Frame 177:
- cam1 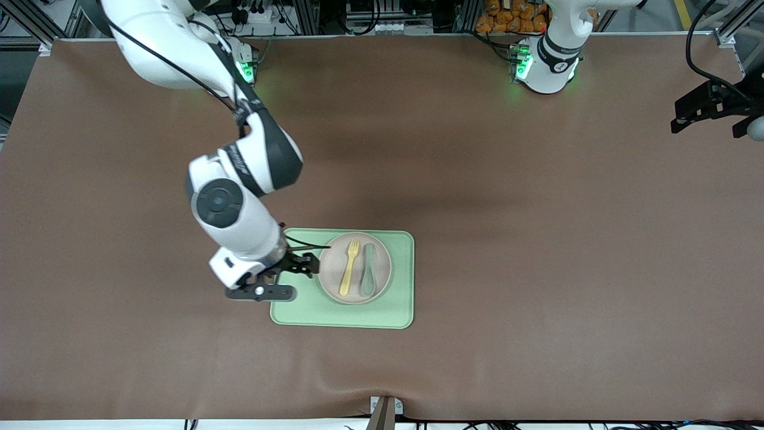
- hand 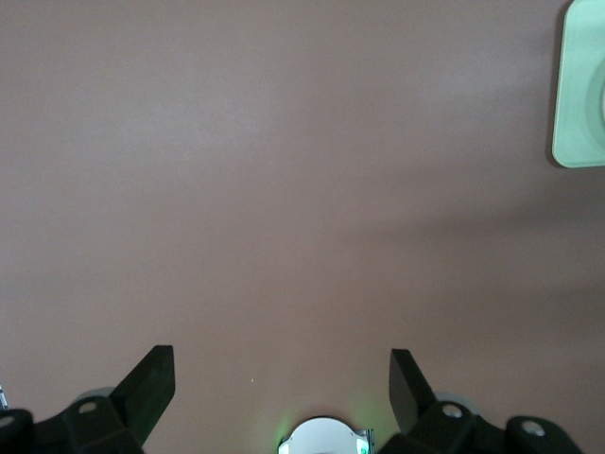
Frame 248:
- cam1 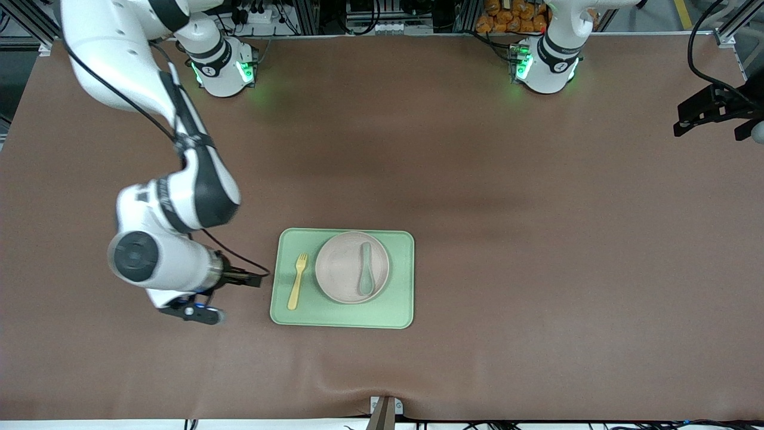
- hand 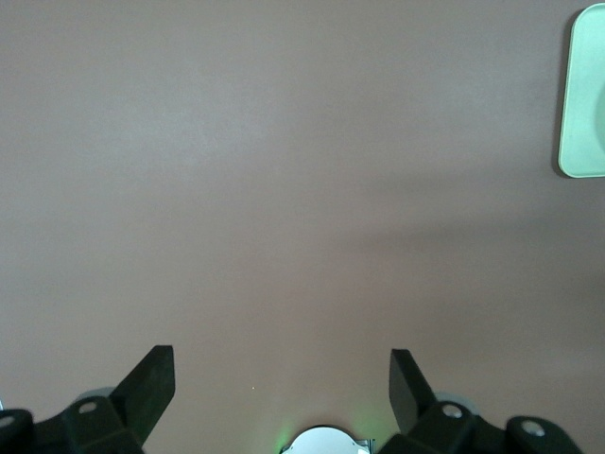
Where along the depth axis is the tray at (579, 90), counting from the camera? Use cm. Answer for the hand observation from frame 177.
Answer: Maybe 60 centimeters.
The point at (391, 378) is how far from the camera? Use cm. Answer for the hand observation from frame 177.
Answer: The point at (391, 378) sits about 15 centimeters away.
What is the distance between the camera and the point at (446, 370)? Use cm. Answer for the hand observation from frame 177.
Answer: Maybe 72 centimeters.
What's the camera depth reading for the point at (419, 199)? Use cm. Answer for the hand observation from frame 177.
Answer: The depth is 65 centimeters.
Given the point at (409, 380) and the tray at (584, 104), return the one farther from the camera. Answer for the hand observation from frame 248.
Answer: It would be the tray at (584, 104).
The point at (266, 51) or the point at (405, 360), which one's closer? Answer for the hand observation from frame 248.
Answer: It's the point at (405, 360).
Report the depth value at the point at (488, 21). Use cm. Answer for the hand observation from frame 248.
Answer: Maybe 58 centimeters.
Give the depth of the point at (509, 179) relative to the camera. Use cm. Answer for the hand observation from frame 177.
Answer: The camera is 63 centimeters from the point at (509, 179).
